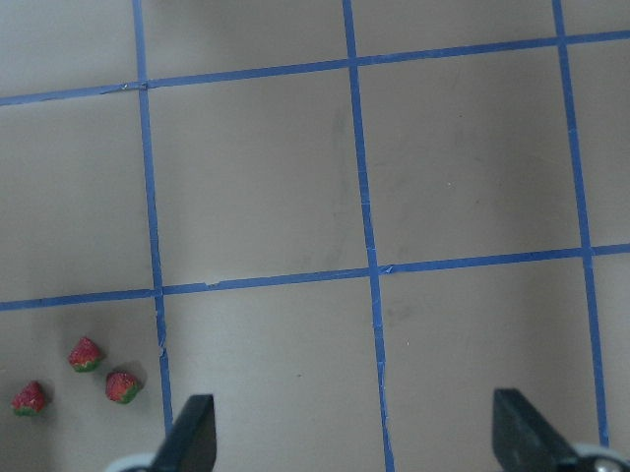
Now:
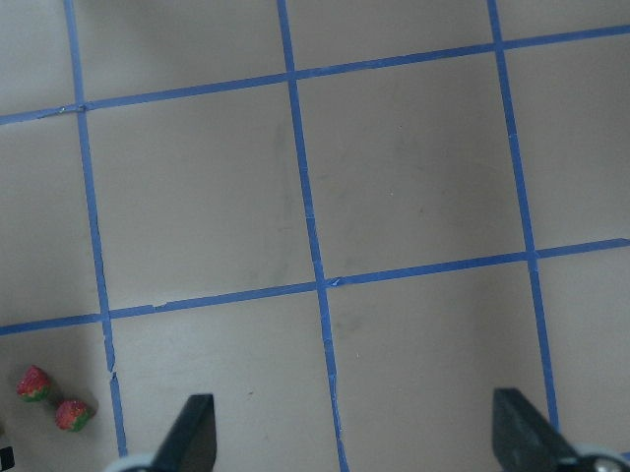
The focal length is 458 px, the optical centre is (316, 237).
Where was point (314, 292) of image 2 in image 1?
[366, 278]
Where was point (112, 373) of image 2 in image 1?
[162, 348]
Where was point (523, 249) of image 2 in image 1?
[578, 245]
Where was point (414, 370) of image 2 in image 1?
[463, 361]
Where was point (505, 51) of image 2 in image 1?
[568, 46]
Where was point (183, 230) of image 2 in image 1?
[239, 211]
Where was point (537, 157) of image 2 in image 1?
[597, 154]
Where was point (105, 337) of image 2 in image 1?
[157, 313]
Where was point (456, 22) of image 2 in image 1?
[520, 14]
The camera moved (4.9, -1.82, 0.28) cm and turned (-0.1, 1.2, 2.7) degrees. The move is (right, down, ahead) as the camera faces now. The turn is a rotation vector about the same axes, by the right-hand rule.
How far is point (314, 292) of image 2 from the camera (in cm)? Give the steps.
Same point in image 1: (366, 278)
Lens distortion: small
Corrected for the turn = (366, 278) rotated by (0.1, -1.2, -2.7) degrees = (358, 275)
Parallax in x = 358 - 314 = 44 px
Pixels from centre = 358 - 316 = 42 px
Depth = (focal length · move right - pixels from centre · move ahead) / parallax = (458 · 4.9 - 42 · 0.28) / 44 = (2244.2 - 11.76) / 44 = 2232.44 / 44 = 50.7 cm
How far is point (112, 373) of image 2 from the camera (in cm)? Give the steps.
Same point in image 1: (162, 348)
Lens distortion: small
Corrected for the turn = (162, 348) rotated by (0.1, -1.2, -2.7) degrees = (157, 355)
Parallax in x = 157 - 112 = 45 px
Pixels from centre = 157 - 316 = -159 px
Depth = (focal length · move right - pixels from centre · move ahead) / parallax = (458 · 4.9 - (-159) · 0.28) / 45 = (2244.2 - (-44.52)) / 45 = 2288.72 / 45 = 50.9 cm
